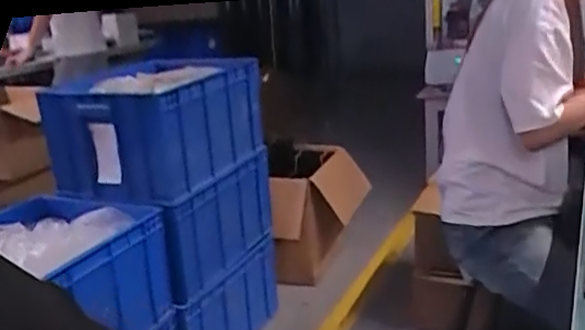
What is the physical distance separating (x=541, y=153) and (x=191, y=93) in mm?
753

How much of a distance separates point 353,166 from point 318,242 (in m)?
0.28

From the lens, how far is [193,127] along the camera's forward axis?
1.47 m

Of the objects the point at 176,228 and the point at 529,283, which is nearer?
the point at 529,283

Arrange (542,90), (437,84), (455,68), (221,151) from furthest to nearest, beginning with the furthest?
(437,84)
(455,68)
(221,151)
(542,90)

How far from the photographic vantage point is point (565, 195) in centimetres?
124.0

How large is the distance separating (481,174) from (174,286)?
0.75m

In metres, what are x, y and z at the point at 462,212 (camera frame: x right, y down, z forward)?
(0.331, 0.092, 1.222)

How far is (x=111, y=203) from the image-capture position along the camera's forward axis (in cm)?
146.7

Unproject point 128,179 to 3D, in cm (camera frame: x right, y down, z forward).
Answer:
(-38.2, 3.4, 145.9)

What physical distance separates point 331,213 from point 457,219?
772mm

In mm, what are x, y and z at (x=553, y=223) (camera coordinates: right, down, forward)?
(502, 112, 1205)

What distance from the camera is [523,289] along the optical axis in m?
1.24

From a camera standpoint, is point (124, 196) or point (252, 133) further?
point (252, 133)

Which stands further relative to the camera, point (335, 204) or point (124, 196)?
point (335, 204)

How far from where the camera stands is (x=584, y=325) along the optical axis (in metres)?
0.62

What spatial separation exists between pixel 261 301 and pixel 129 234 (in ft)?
1.83

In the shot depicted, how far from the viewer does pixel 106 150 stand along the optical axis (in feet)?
4.69

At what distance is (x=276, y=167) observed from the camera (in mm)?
2025

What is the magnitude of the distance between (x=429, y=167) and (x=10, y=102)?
5.561ft

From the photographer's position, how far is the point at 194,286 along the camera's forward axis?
1553mm

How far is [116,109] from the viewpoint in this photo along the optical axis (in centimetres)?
137.5

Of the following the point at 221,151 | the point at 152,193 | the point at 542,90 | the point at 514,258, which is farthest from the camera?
the point at 221,151
